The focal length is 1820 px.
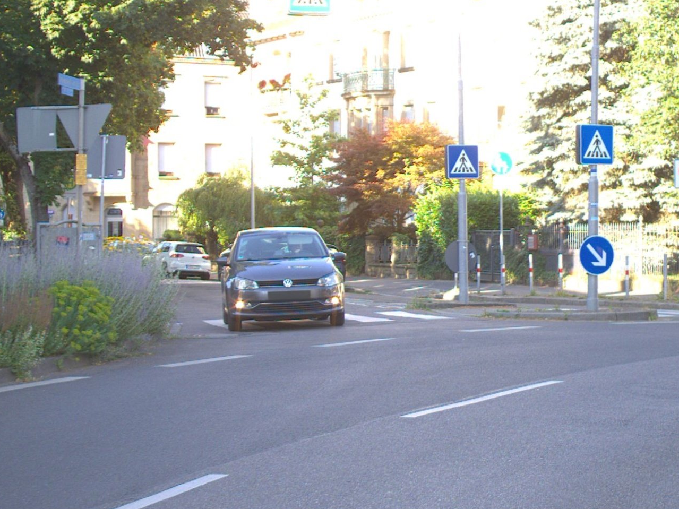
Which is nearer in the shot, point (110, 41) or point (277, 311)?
point (277, 311)

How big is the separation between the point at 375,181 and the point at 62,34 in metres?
25.8

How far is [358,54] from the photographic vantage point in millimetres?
79169

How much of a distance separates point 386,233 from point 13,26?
1079 inches

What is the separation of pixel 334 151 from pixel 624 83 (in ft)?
106

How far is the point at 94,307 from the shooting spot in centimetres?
1883

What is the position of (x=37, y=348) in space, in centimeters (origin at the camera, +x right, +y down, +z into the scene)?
(-286, 89, 1733)

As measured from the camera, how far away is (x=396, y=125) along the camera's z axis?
75.7m

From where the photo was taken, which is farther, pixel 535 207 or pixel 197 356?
pixel 535 207

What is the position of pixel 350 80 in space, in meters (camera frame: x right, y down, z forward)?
(0.49, -7.60, 79.94)

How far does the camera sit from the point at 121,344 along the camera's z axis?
19239 mm

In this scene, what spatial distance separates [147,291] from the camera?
20.3 m

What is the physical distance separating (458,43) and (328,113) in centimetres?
609

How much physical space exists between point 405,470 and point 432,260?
4903 centimetres

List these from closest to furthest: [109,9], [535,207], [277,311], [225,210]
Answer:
1. [277,311]
2. [109,9]
3. [535,207]
4. [225,210]

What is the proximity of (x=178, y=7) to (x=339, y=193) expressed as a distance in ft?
120

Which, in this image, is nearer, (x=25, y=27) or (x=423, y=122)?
(x=25, y=27)

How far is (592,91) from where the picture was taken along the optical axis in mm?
47683

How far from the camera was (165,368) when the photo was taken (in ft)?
58.8

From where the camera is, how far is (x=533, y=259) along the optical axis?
49.8m

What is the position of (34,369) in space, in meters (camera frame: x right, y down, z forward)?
(-2.87, 1.07, 17.21)

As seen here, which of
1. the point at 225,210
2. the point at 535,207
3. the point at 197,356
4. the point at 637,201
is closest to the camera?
the point at 197,356

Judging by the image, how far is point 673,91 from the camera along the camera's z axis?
45.6 m
